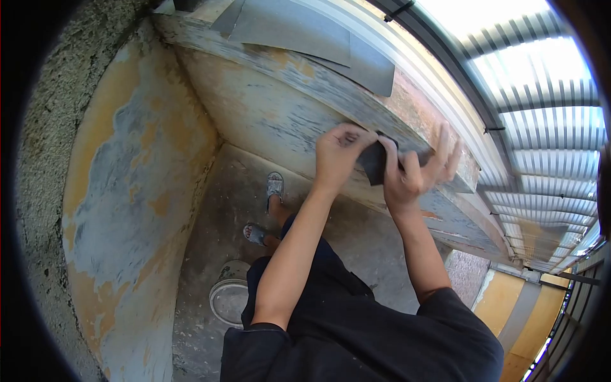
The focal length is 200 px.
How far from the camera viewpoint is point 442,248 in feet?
6.85

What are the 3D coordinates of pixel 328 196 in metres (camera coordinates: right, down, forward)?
(0.024, 0.008, 0.312)

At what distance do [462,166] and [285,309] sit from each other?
425mm

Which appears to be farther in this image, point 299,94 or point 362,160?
point 362,160

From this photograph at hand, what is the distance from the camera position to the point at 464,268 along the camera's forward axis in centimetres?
261.1

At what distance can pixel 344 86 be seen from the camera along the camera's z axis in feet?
0.70

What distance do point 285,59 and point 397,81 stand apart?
15.3cm

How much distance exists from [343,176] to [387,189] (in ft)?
0.26

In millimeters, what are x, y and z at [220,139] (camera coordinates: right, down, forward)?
(-531, -298, 1006)

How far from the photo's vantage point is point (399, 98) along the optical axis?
22.6 centimetres

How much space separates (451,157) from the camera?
225 mm

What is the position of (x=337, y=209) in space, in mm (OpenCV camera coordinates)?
(193, 145, 1540)

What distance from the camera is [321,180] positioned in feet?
1.04

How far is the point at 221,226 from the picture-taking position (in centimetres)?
119.7

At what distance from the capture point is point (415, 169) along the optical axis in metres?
0.26

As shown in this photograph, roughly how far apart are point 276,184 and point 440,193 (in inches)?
38.68

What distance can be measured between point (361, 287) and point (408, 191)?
34.6 cm

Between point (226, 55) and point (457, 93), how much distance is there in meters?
0.32

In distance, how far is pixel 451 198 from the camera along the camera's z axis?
47.9 centimetres
